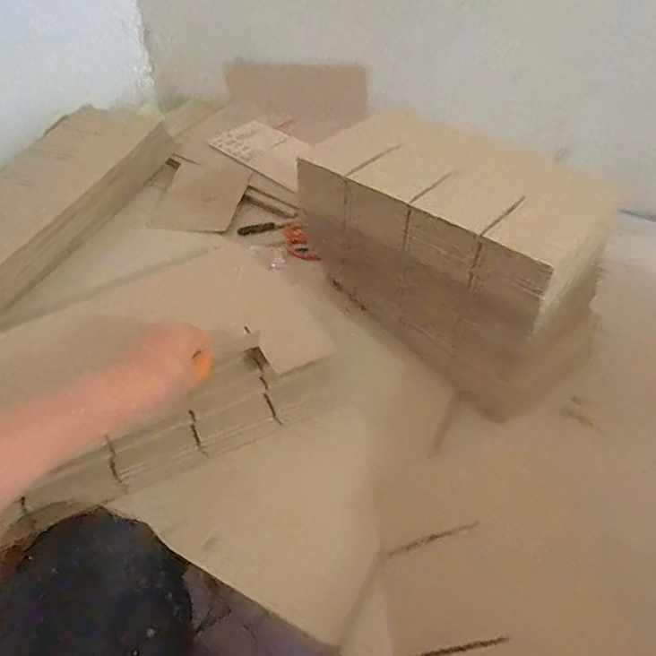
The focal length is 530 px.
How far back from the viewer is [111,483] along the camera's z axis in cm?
50.2

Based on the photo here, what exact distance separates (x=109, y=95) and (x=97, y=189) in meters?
0.35

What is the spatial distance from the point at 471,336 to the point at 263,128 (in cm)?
60.8

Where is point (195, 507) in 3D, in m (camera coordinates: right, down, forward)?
(-0.125, 0.170, 0.501)

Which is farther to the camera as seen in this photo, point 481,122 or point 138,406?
point 481,122

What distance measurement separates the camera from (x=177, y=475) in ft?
1.70

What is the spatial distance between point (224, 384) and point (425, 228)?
10.29 inches

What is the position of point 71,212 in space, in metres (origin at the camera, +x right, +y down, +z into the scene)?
(-0.358, -0.161, 0.740)

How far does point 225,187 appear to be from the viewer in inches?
33.36

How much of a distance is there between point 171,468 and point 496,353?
13.44 inches

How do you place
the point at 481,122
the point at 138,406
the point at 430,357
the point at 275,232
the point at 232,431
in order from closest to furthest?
the point at 138,406 < the point at 232,431 < the point at 430,357 < the point at 275,232 < the point at 481,122

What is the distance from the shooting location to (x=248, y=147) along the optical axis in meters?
0.93

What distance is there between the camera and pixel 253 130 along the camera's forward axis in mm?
945

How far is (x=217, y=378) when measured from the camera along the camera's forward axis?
56.0cm

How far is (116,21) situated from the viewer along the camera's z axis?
0.98 metres

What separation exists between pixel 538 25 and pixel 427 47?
0.17m

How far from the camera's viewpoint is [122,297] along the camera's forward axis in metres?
0.63

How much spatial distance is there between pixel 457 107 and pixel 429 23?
0.14m

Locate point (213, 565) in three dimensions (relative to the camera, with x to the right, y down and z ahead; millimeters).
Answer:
(-100, 207, 463)

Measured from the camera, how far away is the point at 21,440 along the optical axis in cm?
34.9

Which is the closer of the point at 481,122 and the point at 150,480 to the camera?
the point at 150,480

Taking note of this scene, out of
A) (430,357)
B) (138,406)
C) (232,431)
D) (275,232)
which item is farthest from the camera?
(275,232)
